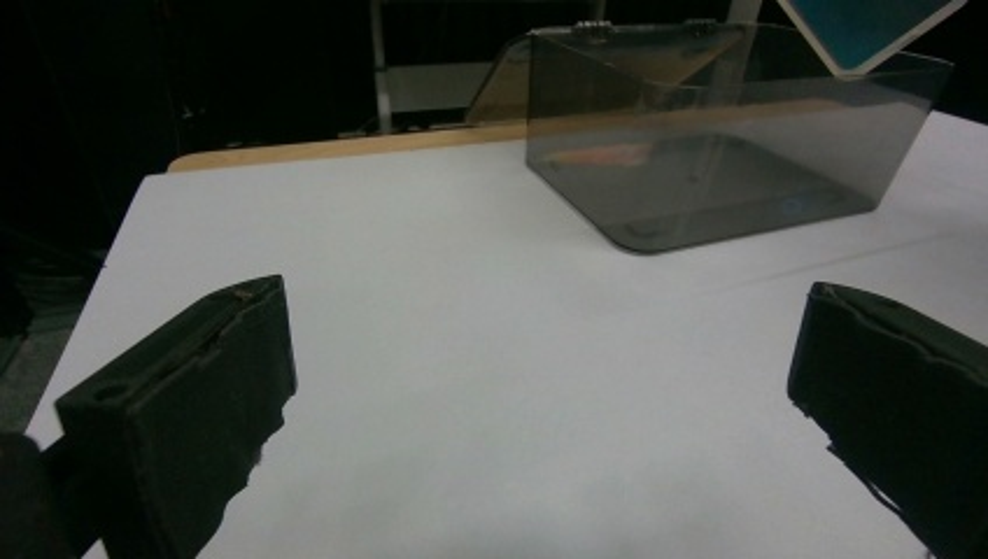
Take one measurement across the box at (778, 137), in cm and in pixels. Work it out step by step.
Real size ≈ 25.6 cm
Edges: (530, 137), (914, 137)
Size in pixels = 914 - 530 = 384 px
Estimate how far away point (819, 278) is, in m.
0.293
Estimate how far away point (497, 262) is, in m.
0.296
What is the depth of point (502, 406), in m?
0.208
